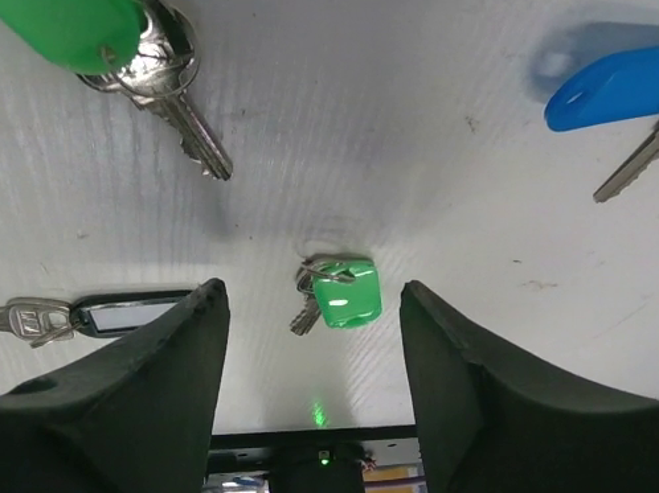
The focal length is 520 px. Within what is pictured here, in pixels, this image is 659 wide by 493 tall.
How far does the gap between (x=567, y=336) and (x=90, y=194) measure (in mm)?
221

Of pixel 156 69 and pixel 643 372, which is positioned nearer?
pixel 156 69

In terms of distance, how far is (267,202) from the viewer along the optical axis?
0.142m

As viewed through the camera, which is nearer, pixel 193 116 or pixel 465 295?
pixel 193 116

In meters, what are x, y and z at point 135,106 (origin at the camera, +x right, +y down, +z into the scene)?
(-0.042, -0.030, 0.110)

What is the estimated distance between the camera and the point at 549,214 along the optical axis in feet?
0.544

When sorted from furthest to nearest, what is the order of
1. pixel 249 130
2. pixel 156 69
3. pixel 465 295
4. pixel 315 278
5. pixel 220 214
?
pixel 465 295, pixel 315 278, pixel 220 214, pixel 249 130, pixel 156 69

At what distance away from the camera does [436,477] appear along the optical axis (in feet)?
0.342

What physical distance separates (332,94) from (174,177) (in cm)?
4.6

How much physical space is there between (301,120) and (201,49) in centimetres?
2.9

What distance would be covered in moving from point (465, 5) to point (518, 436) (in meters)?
0.082

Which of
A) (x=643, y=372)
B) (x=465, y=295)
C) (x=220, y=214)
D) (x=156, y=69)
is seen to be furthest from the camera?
(x=643, y=372)

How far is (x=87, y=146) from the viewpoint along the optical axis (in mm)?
117

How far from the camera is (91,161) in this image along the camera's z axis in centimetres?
12.1

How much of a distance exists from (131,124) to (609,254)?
6.71 inches

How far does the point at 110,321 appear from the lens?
0.176 metres

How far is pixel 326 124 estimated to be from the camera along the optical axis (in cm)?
12.2

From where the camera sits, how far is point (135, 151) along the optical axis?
0.396 feet

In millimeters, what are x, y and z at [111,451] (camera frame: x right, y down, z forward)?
(-27, 25, 64)

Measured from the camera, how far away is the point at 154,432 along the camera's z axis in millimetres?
80

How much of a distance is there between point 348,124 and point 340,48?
2.1 centimetres

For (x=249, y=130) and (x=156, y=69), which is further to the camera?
(x=249, y=130)

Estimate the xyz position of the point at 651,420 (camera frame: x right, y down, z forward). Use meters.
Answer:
(0.026, 0.014, 0.043)
